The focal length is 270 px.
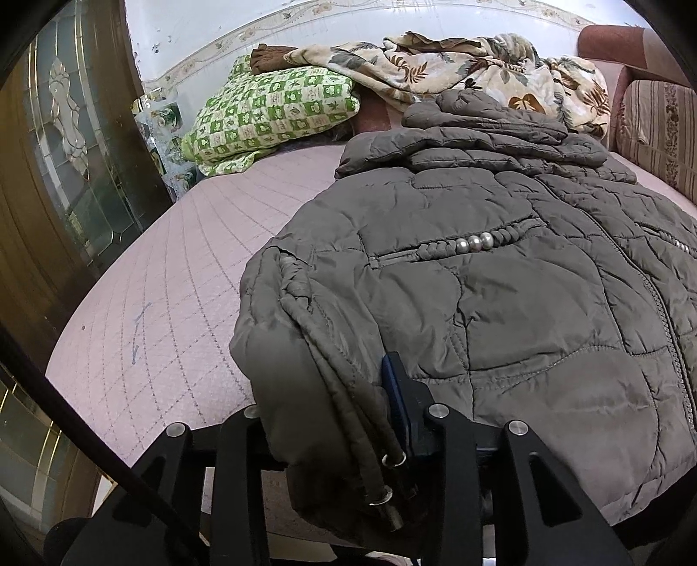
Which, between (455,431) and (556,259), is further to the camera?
(556,259)

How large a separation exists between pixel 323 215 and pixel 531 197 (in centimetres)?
18.9

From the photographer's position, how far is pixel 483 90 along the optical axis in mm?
478

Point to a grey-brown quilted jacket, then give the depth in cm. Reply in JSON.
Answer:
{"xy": [500, 283], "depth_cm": 12.2}

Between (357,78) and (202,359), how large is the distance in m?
0.663

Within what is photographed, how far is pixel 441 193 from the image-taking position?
8.54 inches

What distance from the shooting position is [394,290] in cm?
14.0

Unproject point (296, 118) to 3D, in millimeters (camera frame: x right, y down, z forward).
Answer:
(-124, -416, 544)

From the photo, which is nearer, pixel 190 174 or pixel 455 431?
pixel 455 431

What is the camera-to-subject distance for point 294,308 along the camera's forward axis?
108 millimetres

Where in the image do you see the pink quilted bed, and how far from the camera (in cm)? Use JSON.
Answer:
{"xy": [164, 279], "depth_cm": 27.0}

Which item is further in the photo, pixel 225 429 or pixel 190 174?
pixel 190 174

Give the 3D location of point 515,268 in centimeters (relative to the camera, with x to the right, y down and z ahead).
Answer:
(9.3, -1.2, 12.8)

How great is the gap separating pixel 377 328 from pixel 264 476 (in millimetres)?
95

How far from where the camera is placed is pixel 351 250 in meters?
0.172

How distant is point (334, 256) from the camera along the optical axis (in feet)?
0.537

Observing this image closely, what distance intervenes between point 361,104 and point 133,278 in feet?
2.130

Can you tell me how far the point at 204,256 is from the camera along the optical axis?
0.288 meters

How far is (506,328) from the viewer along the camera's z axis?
103 mm
